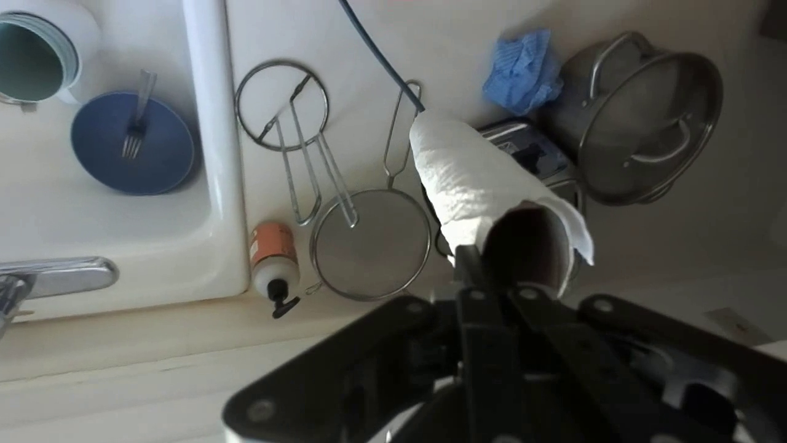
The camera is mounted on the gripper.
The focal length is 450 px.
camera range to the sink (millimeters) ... 589
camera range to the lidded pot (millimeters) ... 668
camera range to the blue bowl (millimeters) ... 750
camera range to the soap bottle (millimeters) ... 653
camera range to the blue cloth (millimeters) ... 645
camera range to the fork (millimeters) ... 660
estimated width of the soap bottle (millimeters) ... 64
